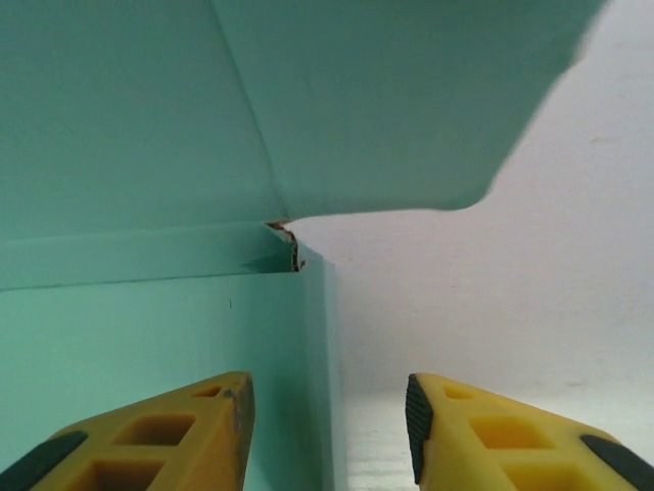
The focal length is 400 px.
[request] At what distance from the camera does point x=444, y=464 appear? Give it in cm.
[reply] 6.7 cm.
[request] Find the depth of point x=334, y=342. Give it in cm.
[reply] 13.0 cm.
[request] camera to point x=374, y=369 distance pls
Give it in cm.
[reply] 12.9 cm.
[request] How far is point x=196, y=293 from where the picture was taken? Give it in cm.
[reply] 13.3 cm.
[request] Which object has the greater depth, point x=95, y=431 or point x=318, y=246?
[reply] Point x=318, y=246.
